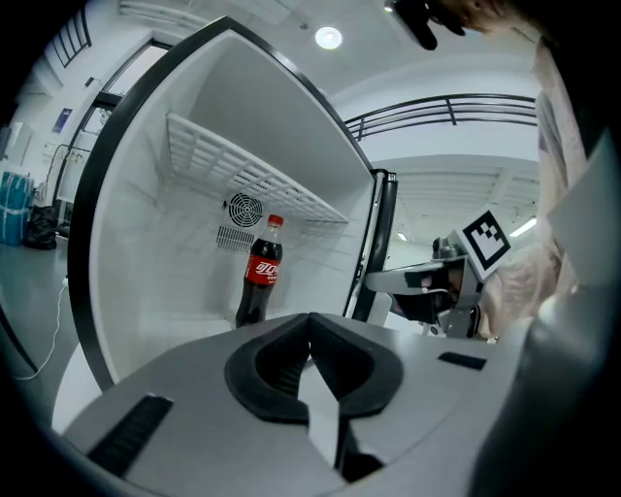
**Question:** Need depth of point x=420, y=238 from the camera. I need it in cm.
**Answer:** 488.6 centimeters.

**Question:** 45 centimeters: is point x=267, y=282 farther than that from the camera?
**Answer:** No.

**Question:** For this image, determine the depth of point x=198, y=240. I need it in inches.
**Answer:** 10.2 inches.

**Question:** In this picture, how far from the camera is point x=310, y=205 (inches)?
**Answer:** 11.4 inches.

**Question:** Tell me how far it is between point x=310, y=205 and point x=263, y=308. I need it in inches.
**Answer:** 8.9 inches.

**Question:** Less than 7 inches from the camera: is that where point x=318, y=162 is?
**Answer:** No.

